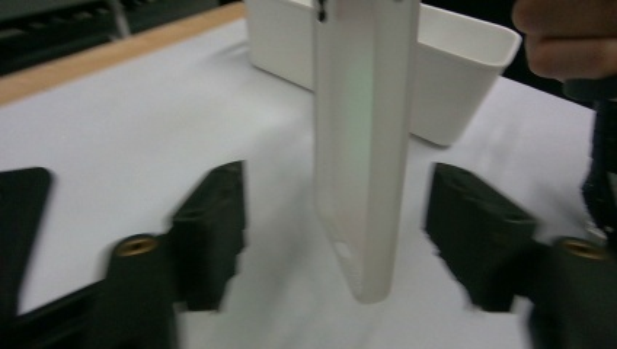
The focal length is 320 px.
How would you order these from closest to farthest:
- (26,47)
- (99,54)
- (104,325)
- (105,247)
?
(104,325) < (105,247) < (99,54) < (26,47)

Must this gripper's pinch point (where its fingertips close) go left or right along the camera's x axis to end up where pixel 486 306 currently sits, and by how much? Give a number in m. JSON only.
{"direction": "right", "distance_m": 0.033}

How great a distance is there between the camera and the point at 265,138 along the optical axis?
1.009ft

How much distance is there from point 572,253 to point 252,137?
0.272 m

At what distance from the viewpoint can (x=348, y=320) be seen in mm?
196

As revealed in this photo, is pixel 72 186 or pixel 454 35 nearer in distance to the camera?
pixel 72 186

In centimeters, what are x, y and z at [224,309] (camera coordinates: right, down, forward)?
(-5.2, 8.3, 19.5)

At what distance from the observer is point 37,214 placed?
0.219 m

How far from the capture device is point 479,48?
330 millimetres

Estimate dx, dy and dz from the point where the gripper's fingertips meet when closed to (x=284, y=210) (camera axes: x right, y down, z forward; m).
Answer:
(-0.029, 0.020, 0.137)

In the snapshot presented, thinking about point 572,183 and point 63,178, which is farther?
point 572,183

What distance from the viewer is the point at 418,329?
0.196 m

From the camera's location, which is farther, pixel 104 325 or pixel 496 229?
pixel 496 229

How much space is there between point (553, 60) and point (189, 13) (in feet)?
7.655

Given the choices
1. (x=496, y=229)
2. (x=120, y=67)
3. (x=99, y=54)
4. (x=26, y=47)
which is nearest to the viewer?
(x=496, y=229)

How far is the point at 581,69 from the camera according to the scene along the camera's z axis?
0.152m

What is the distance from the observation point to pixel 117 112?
316 mm

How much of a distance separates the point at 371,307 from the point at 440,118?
186 millimetres

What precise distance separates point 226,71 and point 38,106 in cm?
19.3

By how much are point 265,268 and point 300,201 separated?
64 millimetres

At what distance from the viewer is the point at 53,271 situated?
0.660 feet

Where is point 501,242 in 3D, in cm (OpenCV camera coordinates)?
(4.3, 1.5, 6.9)

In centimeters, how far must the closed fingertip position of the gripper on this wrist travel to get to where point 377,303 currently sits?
12.5

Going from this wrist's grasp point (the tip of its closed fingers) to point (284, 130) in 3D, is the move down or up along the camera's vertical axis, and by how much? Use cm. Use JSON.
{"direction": "up", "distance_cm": 5.3}

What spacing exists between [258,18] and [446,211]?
32.5 cm

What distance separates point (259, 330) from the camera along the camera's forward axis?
0.188m

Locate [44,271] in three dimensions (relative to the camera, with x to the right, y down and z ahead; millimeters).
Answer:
(-169, 62, 201)
